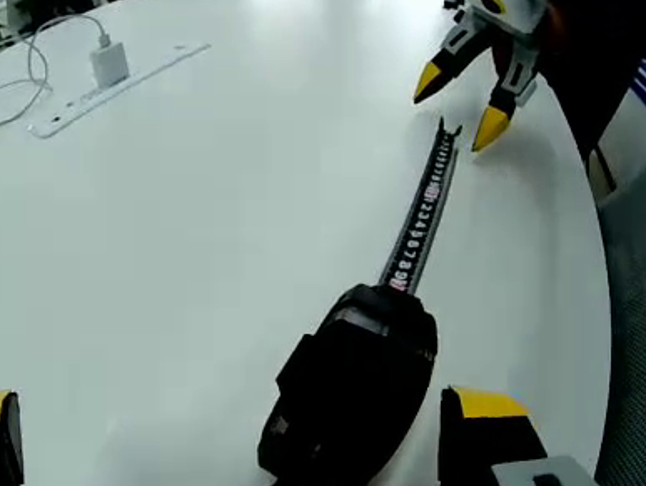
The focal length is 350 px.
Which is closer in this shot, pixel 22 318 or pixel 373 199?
pixel 22 318

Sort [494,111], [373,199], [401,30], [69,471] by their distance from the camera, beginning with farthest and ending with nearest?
[401,30], [494,111], [373,199], [69,471]

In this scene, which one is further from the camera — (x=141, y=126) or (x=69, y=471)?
(x=141, y=126)

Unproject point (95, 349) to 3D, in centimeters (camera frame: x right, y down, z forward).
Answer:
(-12.6, 6.4, 16.5)

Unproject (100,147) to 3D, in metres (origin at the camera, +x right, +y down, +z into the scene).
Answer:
(-0.208, -0.091, 0.280)

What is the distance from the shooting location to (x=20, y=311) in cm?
16.6

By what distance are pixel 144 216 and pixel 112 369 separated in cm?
11.8

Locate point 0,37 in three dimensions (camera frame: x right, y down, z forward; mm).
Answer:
(-2614, -1767, 1664)

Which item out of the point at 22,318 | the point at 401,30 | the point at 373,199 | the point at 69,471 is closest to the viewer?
the point at 69,471

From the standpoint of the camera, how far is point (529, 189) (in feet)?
1.048

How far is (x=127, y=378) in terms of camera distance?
160mm

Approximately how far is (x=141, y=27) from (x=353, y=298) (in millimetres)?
714

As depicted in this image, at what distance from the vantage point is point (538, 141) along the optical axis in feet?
1.293

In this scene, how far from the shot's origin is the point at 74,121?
308 millimetres

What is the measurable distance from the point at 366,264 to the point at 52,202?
0.253 metres

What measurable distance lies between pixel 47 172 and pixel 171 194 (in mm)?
139

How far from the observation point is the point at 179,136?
0.302 meters

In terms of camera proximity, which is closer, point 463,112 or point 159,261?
point 159,261

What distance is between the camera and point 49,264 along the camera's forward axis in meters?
0.193

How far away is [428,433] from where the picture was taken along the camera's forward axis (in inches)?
6.58

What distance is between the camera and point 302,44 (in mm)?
496

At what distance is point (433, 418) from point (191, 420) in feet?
0.421

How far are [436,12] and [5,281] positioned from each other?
1142 millimetres
